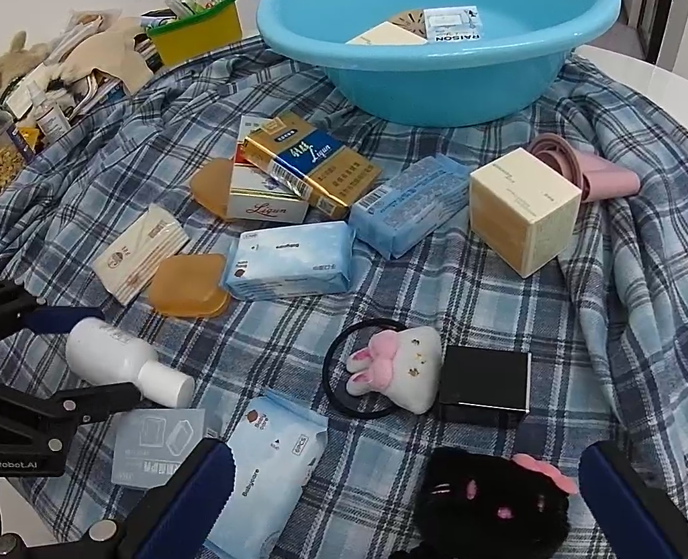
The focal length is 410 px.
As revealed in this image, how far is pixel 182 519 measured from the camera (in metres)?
0.074

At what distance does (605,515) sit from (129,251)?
0.318 metres

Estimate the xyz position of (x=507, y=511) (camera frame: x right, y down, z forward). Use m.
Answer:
(0.060, 0.088, 0.129)

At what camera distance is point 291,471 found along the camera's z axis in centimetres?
17.4

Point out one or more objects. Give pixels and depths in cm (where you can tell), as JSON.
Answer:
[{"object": "pale blue wipes pack", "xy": [264, 479], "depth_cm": 17.2}, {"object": "gold cigarette pack", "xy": [311, 164], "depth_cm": 26.4}, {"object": "black plush hair tie", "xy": [486, 513]}]

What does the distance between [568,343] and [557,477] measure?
81 millimetres

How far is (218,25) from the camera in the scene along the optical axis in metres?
0.502

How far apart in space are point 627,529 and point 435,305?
0.173 meters

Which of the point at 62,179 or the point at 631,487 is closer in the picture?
the point at 631,487

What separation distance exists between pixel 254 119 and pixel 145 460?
247 millimetres

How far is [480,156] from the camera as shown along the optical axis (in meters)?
0.296

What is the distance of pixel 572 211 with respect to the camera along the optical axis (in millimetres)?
202

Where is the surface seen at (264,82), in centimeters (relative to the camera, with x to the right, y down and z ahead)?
(-8.7, -20.3, 38.8)

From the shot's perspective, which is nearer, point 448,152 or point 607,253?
point 607,253

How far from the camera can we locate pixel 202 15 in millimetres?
476

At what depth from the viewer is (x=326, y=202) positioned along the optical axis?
25.9 cm

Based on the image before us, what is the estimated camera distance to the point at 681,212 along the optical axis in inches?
8.60

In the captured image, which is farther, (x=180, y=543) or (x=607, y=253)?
(x=607, y=253)
